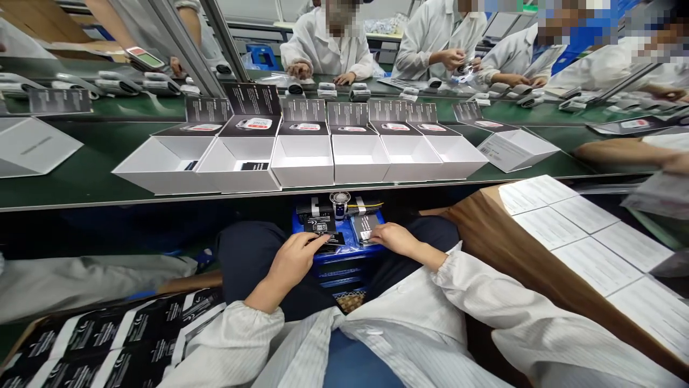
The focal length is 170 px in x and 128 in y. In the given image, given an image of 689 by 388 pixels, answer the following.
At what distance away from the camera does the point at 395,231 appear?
1.294 ft

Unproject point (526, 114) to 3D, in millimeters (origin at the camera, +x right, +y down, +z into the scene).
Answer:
(961, -552, 908)

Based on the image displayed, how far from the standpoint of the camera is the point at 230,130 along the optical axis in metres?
0.354

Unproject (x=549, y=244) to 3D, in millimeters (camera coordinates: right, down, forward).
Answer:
(358, 128, 299)

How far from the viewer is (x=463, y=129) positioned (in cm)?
125.3

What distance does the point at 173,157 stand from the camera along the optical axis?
1.228ft

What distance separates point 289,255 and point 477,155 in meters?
0.501

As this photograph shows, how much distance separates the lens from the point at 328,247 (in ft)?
1.517

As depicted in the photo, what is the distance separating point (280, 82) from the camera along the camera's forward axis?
758 mm

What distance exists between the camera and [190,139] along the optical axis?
389 millimetres

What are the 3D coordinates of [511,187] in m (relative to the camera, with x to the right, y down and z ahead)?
(0.384, -0.012, 0.398)

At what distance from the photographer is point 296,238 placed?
332mm

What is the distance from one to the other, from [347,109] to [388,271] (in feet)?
1.967

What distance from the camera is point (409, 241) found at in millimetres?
370
